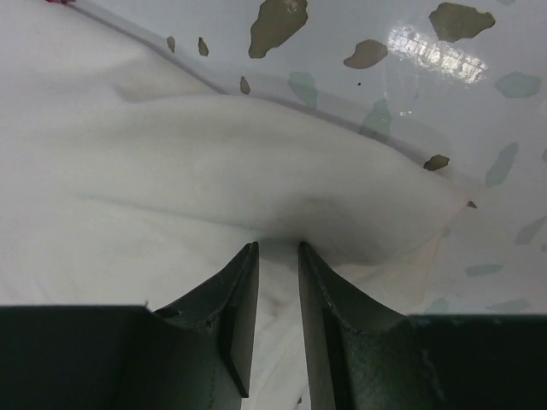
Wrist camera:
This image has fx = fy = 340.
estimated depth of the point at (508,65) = 0.11 m
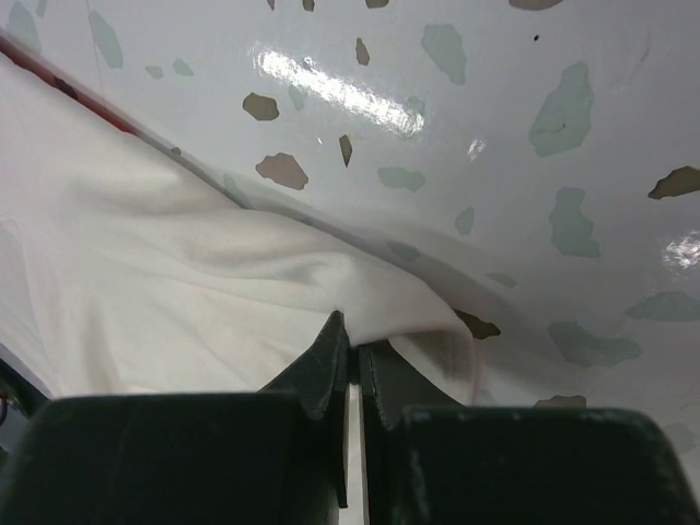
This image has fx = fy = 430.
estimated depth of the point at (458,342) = 0.14 m
